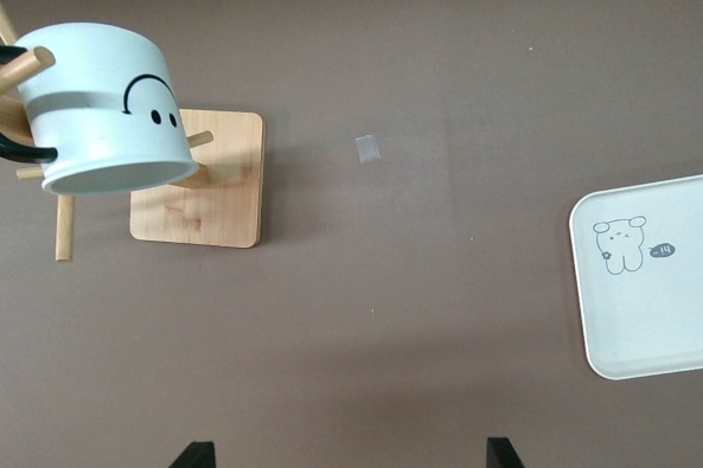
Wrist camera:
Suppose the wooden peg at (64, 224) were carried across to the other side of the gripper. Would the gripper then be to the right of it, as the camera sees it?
No

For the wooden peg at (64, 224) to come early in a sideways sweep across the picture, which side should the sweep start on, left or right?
Left

